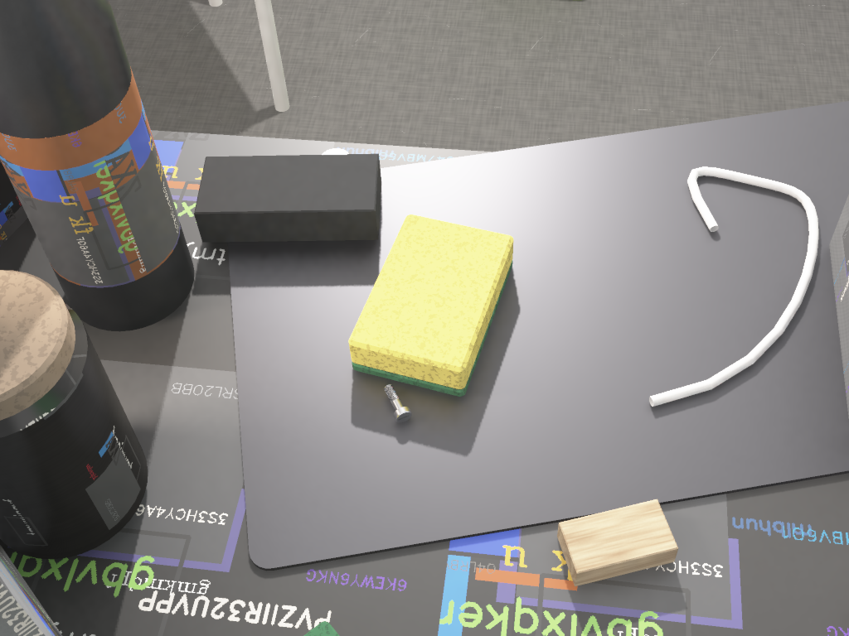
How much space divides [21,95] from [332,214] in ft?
0.666

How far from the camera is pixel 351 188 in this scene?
0.647m

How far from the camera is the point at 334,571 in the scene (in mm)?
525

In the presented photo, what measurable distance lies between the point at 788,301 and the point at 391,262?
229 mm

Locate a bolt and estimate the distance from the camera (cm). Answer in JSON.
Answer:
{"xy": [399, 408], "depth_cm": 56.8}

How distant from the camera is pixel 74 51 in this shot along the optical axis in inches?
18.97

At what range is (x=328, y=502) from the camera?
1.792 feet

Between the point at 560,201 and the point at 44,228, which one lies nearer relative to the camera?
the point at 44,228

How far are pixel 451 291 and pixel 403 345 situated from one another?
0.149ft

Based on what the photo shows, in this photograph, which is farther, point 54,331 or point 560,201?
point 560,201

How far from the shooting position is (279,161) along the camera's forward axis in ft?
2.178

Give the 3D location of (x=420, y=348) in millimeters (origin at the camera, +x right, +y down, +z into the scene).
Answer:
(-2, 16, 572)

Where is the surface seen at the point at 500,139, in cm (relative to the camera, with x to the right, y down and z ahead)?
(14.0, -33.0, 197.9)

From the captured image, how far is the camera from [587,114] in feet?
6.599

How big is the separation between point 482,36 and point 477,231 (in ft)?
5.356

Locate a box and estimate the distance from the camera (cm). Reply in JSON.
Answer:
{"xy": [289, 198], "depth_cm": 64.4}

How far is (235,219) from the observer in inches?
25.32

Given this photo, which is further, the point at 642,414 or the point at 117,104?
the point at 642,414

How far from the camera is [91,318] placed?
619 millimetres
